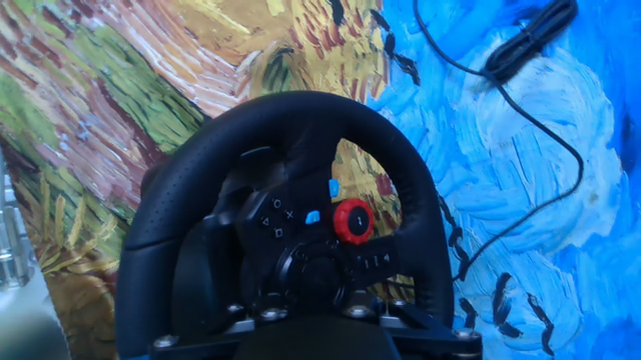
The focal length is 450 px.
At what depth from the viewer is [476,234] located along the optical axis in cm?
46.6

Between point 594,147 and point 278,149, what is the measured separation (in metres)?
0.334

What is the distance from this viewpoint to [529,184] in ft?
1.501

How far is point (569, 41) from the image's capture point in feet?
1.449

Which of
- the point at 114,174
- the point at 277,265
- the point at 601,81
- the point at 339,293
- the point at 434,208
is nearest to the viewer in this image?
the point at 277,265

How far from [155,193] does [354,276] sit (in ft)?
0.529

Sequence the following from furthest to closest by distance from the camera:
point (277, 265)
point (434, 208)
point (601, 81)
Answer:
point (601, 81) → point (434, 208) → point (277, 265)

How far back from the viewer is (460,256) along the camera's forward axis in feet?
1.539

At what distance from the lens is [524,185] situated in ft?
1.503

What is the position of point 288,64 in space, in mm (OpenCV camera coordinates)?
(-35, -114, 464)

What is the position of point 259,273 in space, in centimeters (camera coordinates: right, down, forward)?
(-4.1, 6.3, 29.2)

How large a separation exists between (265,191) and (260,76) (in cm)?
20.9

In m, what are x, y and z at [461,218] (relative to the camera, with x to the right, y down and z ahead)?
(0.142, 0.044, 0.465)

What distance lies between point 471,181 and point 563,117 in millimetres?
108

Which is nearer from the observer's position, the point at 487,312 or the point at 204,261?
the point at 204,261

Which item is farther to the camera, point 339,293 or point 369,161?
point 369,161

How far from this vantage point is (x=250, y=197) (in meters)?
0.296

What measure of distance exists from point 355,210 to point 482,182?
0.187m

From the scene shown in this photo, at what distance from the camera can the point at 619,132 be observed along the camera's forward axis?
44.7 cm

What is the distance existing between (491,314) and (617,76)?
0.267 metres

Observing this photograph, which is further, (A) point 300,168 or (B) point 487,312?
(B) point 487,312

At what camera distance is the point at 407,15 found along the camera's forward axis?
451mm

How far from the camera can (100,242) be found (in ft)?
1.603
